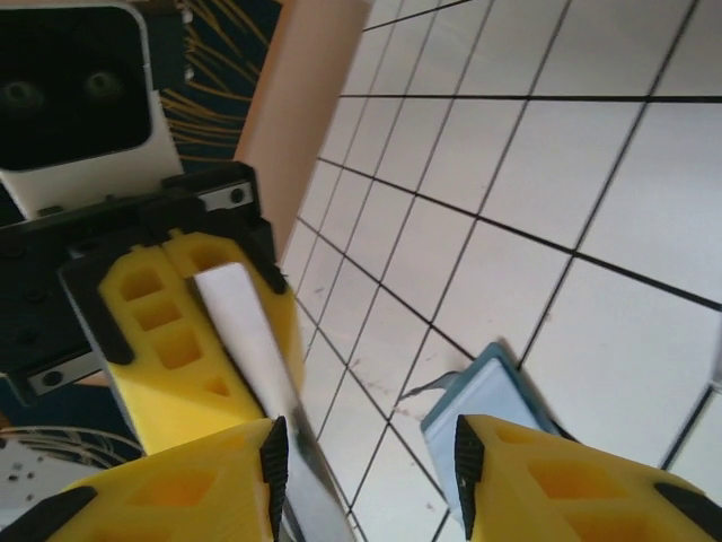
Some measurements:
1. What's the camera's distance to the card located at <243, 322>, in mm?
roughly 106 mm
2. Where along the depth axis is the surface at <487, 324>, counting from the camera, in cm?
roughly 33.3 cm
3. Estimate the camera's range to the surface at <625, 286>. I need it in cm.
roughly 25.1 cm
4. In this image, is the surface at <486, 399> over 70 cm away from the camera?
nope
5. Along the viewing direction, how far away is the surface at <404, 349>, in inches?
roughly 16.3 in
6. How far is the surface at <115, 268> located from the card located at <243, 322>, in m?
roughly 0.045 m
